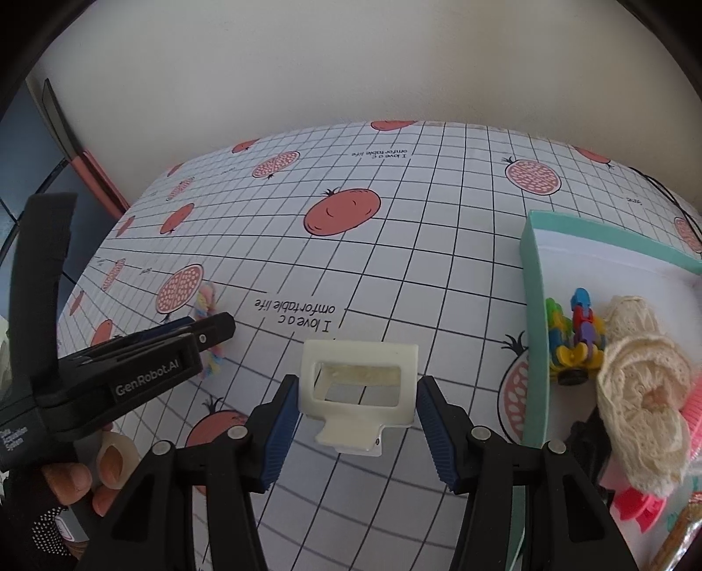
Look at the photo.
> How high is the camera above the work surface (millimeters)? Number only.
140
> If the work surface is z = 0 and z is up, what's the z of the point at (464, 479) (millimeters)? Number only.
61
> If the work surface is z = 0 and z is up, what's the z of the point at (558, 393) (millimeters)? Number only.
0
